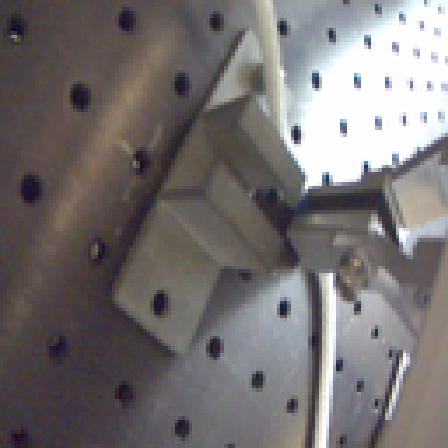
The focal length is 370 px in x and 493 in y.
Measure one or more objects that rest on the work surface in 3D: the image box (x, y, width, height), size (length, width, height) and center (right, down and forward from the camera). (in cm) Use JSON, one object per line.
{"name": "gray metal bracket", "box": [112, 32, 192, 322], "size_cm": [8.3, 2.9, 2.8], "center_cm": [0.3, -1.0, 11.1]}

